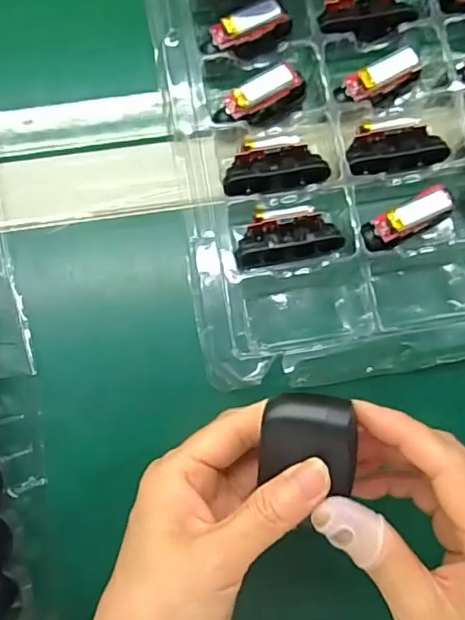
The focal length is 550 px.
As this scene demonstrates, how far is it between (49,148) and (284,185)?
0.487 feet

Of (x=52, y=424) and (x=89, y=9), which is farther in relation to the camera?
(x=89, y=9)

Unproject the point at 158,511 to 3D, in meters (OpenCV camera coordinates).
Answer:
(-0.031, 0.085, 0.230)

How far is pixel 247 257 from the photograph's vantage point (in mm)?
320

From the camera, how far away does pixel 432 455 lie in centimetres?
21.7

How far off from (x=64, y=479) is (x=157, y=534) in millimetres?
116

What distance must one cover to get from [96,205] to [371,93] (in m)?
0.173

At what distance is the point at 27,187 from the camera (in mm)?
334

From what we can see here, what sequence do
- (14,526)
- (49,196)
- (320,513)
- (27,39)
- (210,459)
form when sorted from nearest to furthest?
1. (320,513)
2. (210,459)
3. (14,526)
4. (49,196)
5. (27,39)

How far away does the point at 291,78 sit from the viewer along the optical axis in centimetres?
32.2

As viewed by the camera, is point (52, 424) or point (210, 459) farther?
point (52, 424)

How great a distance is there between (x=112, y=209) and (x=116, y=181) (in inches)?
0.71

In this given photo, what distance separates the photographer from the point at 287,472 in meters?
0.227

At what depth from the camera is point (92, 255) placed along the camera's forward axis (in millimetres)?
329

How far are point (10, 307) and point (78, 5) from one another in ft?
0.756

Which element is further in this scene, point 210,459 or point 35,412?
point 35,412

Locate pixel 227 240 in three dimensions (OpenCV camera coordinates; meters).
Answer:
(-0.003, -0.037, 0.302)

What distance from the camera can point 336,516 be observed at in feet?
0.717

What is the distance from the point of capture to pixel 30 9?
1.255 feet

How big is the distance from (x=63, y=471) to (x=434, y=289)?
24.4cm

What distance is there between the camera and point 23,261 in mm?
326

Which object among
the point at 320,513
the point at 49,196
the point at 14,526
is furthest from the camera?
the point at 49,196

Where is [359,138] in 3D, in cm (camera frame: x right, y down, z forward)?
(7.4, -10.1, 33.5)
